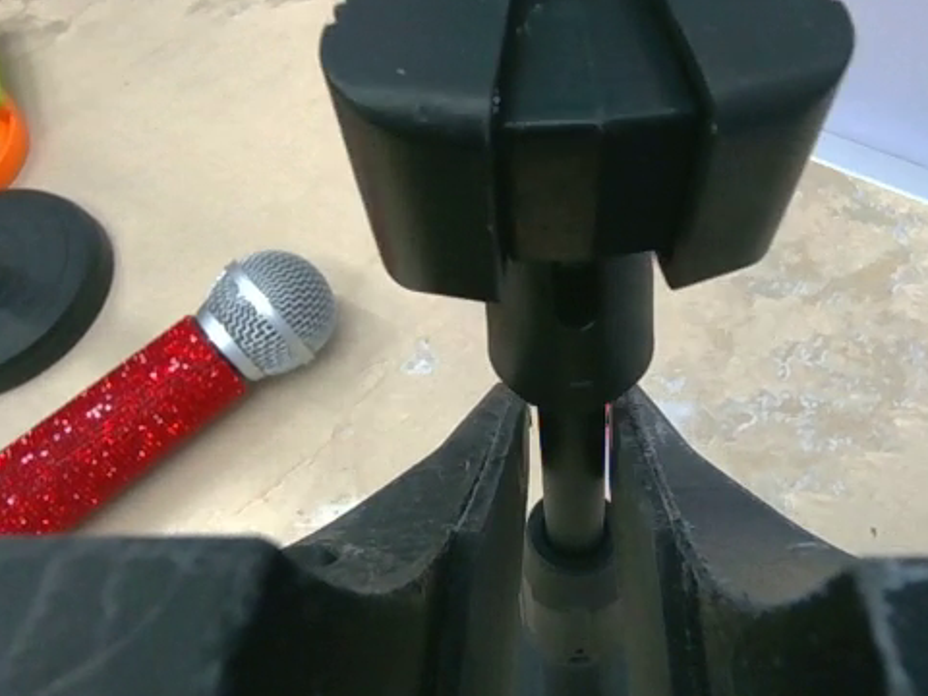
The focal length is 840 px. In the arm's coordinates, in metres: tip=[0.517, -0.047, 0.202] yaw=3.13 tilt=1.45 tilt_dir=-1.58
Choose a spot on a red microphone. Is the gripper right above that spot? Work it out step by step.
Red microphone: pixel (256, 333)
Spot straight below the gripper: (559, 444)
Offset right in the image ≈ -0.127 m
Offset up in the image ≈ 0.116 m
Image right, in the arm's axes = (cos(yaw), sin(yaw)) = (cos(3.13), sin(3.13)) = (-1.000, 0.012)
Image up, in the arm's axes = (-sin(yaw), cos(yaw)) = (-0.012, -1.000)
Move = offset right · image right + offset up · image up = -0.127 · (-1.000, 0.012) + 0.116 · (-0.012, -1.000) = (0.126, -0.118) m
Target = tip + move = (0.517, -0.047) + (0.126, -0.118) = (0.643, -0.165) m
Distance to move = √(0.126² + (-0.118)²) = 0.173 m
Lined up (within 0.02 m)? 0.173 ≥ 0.02, so no
